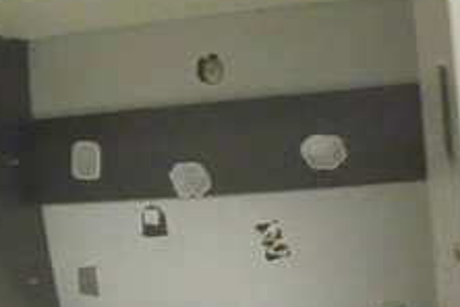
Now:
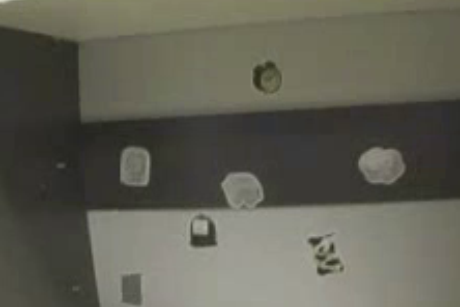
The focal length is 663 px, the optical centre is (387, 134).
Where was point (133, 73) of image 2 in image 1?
[81, 69]
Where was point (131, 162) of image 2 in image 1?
[82, 156]
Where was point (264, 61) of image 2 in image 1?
[206, 53]
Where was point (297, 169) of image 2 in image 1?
[241, 157]
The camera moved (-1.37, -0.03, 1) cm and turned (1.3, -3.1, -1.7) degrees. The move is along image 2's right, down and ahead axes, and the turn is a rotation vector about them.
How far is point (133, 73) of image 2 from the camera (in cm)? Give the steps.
Same point in image 1: (81, 69)
Lens distortion: too large to triangulate
Estimated depth: about 37.3 cm
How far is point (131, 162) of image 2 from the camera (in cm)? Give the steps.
Same point in image 1: (82, 156)
Lens distortion: too large to triangulate
Estimated depth: about 37.6 cm
